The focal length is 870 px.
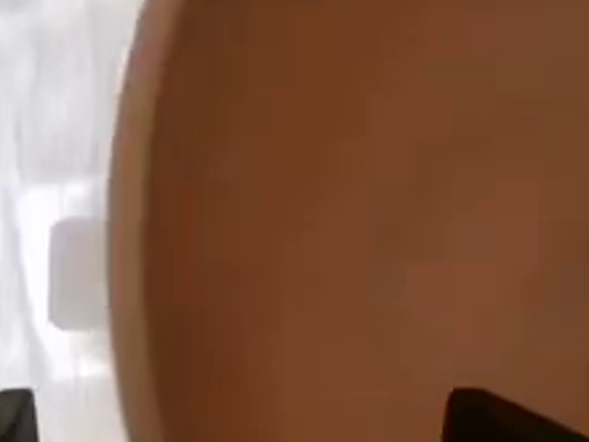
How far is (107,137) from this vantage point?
0.24m

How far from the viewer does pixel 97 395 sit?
0.24 metres

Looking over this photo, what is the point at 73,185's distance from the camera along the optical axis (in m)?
0.24

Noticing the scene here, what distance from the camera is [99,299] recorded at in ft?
0.79
